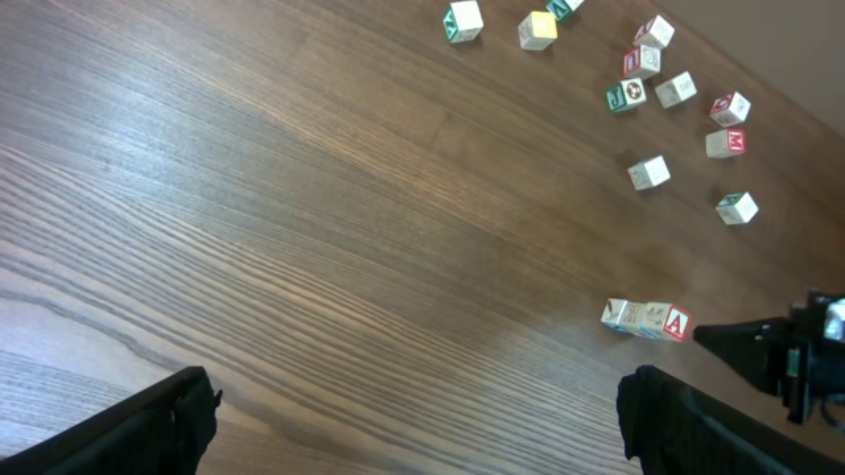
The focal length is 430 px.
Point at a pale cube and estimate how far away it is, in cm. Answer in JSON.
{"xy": [737, 209], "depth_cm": 54.6}
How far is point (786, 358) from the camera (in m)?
0.380
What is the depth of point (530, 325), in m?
0.479
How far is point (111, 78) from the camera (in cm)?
38.1
